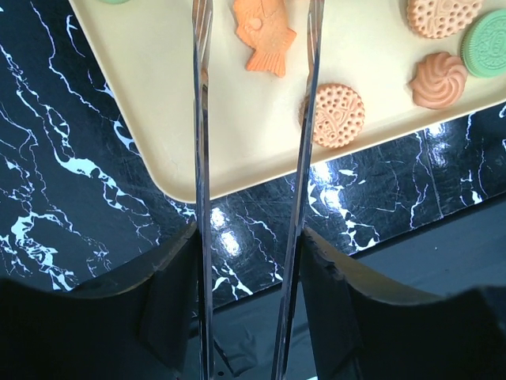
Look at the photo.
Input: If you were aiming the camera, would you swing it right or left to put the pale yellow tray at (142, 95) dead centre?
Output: left
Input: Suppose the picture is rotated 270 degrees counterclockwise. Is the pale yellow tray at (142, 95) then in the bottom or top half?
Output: top
